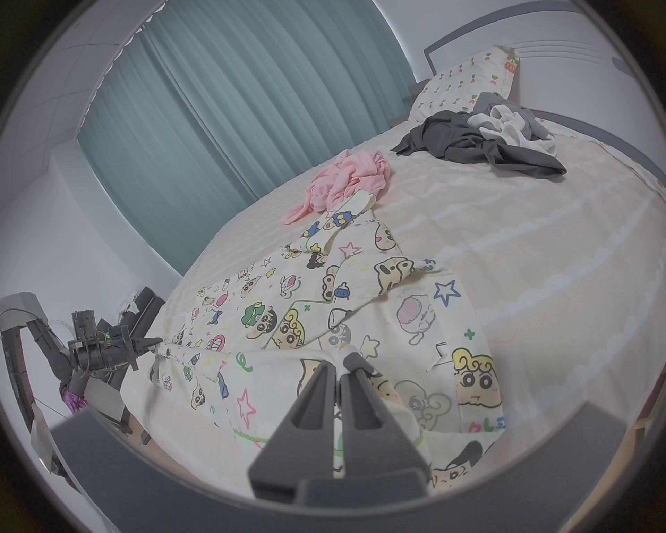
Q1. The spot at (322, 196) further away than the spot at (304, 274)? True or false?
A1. True

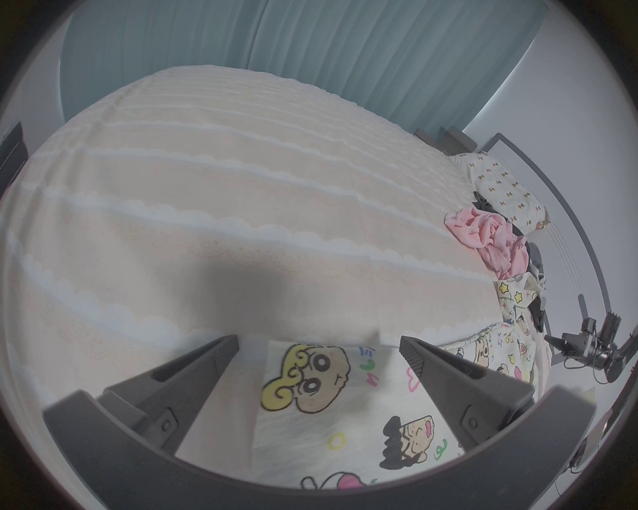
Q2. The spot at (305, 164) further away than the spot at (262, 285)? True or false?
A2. True

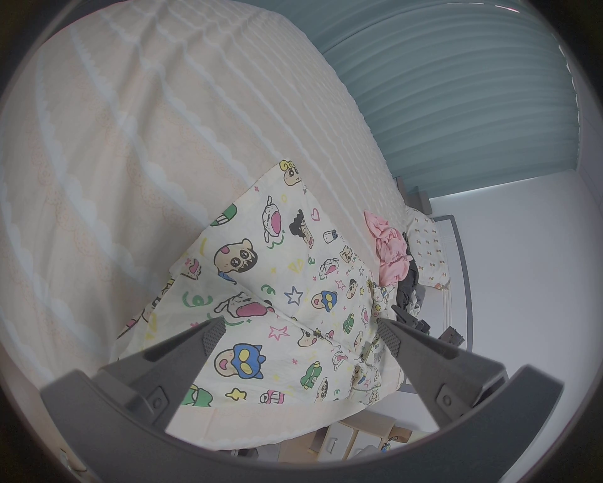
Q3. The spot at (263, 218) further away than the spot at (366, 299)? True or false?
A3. False

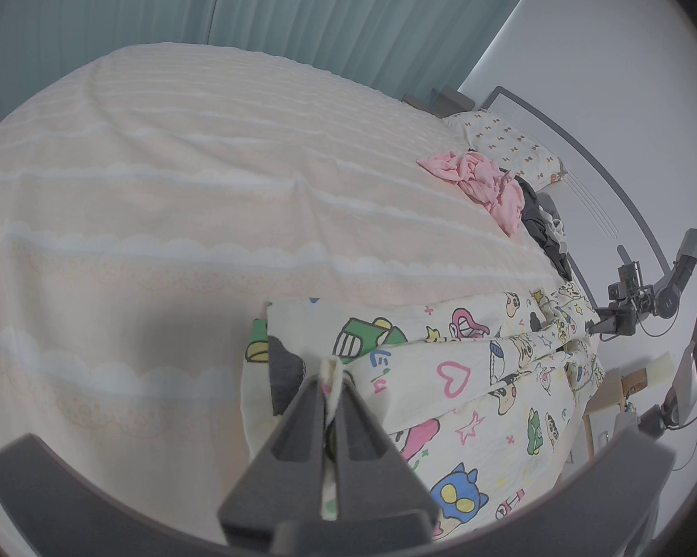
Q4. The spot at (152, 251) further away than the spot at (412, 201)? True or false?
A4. False

